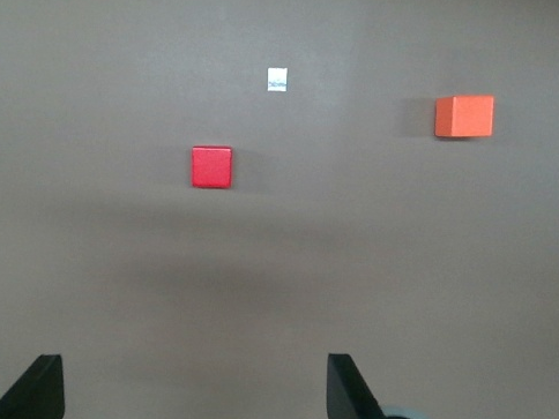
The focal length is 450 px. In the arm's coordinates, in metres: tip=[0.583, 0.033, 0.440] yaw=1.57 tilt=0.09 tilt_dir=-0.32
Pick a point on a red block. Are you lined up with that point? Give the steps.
Red block: pixel (213, 165)
Where the gripper would land: (224, 189)
Offset right in the image ≈ -0.014 m
Offset up in the image ≈ 0.030 m
Image right, in the arm's axes = (cos(yaw), sin(yaw)) = (cos(1.57), sin(1.57)) = (0.001, 1.000)
Image up, in the arm's axes = (-sin(yaw), cos(yaw)) = (-1.000, 0.001)
Move = offset right * image right + offset up * image up = -0.014 * (0.001, 1.000) + 0.030 * (-1.000, 0.001) = (-0.030, -0.014) m
Target = tip + move = (0.583, 0.033) + (-0.030, -0.014) = (0.553, 0.019) m
Distance to move = sqrt((-0.030)^2 + (-0.014)^2) = 0.033 m
Lined up (within 0.02 m)? 0.033 >= 0.02, so no
